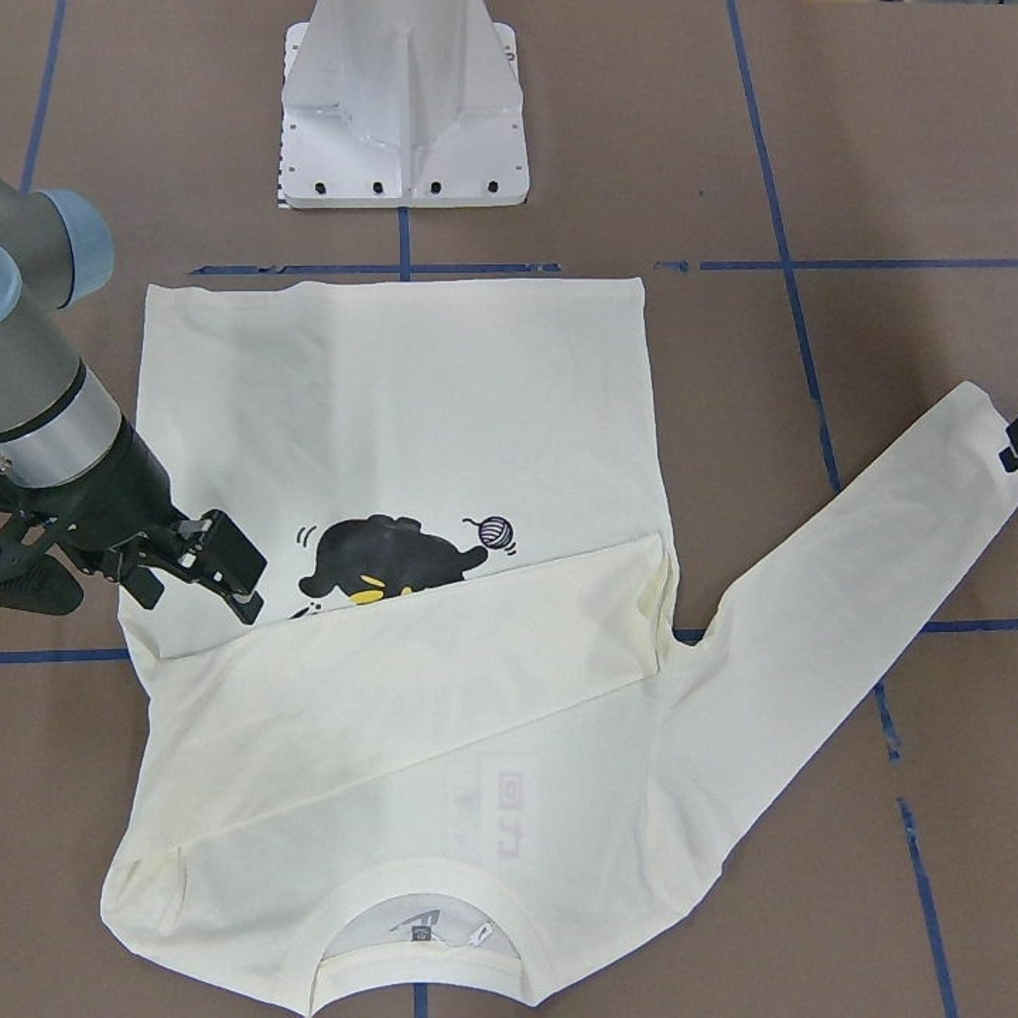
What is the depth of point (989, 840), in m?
0.786
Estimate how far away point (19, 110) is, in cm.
106.6
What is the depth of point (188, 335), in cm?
95.3
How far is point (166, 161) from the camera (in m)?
1.049
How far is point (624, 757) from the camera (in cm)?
79.6
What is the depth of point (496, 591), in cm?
84.9
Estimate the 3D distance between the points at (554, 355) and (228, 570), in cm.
45.6
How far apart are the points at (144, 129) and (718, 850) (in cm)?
92.8
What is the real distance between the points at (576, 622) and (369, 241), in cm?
46.0
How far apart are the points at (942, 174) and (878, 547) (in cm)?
47.8
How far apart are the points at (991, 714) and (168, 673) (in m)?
0.697
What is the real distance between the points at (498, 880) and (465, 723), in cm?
12.5
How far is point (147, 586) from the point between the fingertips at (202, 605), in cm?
4.5
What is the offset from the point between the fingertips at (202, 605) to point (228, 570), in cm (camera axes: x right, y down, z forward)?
4.1, -3.1, -8.8
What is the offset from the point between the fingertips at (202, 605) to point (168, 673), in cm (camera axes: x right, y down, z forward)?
-5.3, 6.4, 8.9
